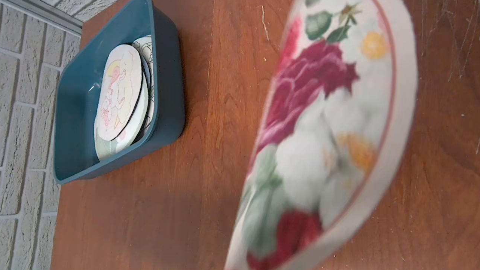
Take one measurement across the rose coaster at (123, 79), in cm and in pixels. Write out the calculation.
True size ~ 17.5 cm
Edges: (112, 139), (129, 45)
Size in the image = sqrt((129 - 112)**2 + (139 - 45)**2) = 96 px
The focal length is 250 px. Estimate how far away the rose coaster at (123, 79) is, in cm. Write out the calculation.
Distance from the camera = focal length * true size / size in the image = 250 * 17.5 / 96 = 45.6 cm
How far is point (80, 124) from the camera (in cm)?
61.2
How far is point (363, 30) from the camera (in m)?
0.101
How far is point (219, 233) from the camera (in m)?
0.349
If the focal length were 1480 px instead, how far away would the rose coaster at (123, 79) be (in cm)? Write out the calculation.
Distance from the camera = focal length * true size / size in the image = 1480 * 17.5 / 96 = 269.8 cm
